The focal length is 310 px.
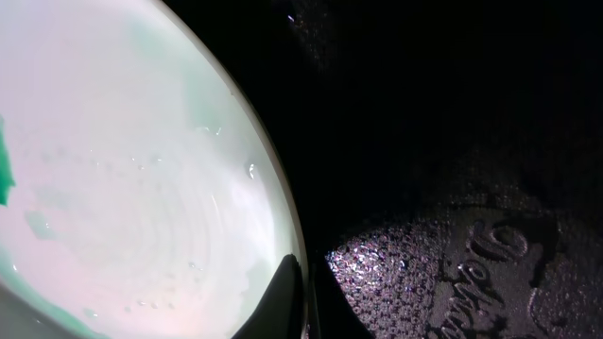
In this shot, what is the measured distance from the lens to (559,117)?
0.069 m

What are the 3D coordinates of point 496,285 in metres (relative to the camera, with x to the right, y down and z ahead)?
(0.057, 0.034, 0.090)

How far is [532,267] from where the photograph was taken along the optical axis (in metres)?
0.085

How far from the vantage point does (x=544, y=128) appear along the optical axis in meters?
0.071

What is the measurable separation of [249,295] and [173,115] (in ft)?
0.232

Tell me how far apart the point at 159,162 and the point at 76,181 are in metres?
0.041

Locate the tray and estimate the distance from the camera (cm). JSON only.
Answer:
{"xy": [453, 187], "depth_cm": 8.2}

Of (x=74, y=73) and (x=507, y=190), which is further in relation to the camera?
(x=74, y=73)

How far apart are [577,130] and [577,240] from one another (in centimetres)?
3.0

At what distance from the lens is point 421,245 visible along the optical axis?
0.299 feet

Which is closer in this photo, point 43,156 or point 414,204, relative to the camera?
point 414,204

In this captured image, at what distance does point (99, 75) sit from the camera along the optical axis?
9.6cm

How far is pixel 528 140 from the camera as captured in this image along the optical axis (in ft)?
0.238

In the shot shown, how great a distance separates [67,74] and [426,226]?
0.124 m

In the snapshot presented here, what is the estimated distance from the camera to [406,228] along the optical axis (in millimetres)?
90

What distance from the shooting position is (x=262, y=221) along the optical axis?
0.102 m

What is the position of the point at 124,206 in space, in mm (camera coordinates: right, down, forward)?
(-68, 14, 116)

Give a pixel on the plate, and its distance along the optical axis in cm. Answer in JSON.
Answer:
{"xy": [122, 169], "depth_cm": 11.0}
